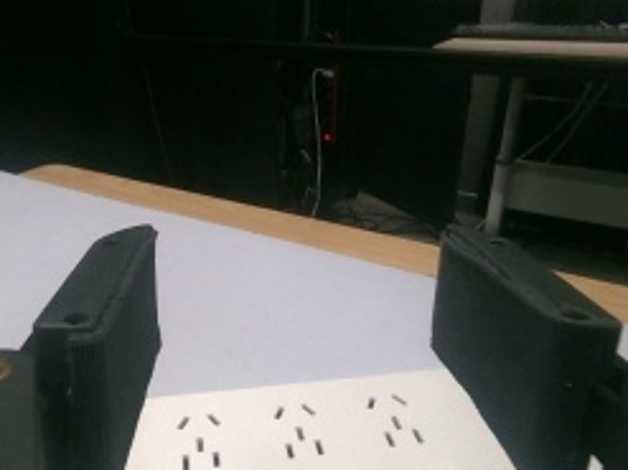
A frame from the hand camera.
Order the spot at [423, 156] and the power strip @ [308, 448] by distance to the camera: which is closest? the power strip @ [308, 448]
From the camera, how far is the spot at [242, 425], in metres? 0.250m
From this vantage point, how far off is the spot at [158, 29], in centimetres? 152.5cm
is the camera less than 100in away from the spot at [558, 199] yes
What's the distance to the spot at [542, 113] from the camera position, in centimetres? 198.4cm
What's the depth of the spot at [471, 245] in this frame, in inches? 3.8in
